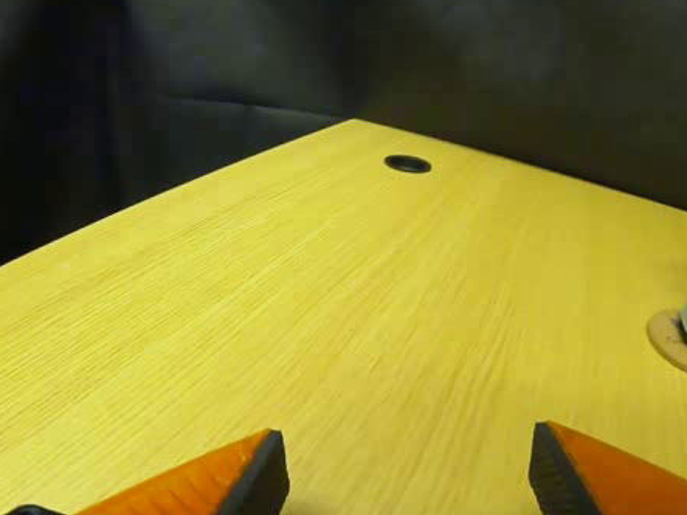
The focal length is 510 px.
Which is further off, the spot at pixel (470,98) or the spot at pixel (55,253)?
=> The spot at pixel (470,98).
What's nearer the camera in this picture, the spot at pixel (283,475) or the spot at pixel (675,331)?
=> The spot at pixel (283,475).
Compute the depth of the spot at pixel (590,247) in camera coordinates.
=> 41.2 centimeters.
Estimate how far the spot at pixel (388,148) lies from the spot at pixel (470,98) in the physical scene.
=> 13.5 centimeters.
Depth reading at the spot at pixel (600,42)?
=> 48.1 centimeters.
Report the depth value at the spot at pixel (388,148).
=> 59.0 centimeters.
